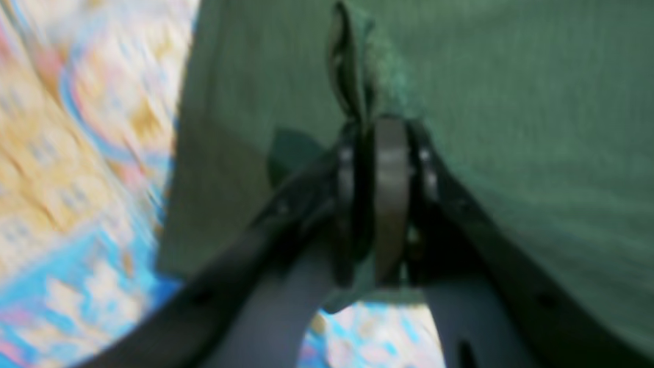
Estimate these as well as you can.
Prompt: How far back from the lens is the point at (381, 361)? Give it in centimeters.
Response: Roughly 22.3 cm.

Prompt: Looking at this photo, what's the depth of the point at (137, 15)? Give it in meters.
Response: Roughly 0.238 m.

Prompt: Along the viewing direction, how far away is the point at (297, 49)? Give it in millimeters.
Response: Roughly 246 mm.

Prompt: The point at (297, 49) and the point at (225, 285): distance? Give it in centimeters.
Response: Roughly 20.2 cm.

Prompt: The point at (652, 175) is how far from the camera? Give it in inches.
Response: Roughly 9.8 in.

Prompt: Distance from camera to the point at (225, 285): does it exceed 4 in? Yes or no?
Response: No.

